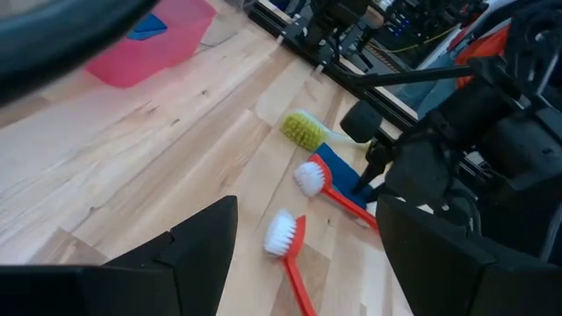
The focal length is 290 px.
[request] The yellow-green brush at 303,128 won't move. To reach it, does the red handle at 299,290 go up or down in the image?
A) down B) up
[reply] B
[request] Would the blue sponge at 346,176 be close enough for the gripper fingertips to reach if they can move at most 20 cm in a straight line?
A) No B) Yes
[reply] A
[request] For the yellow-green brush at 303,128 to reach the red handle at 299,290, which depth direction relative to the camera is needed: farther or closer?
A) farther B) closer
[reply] B
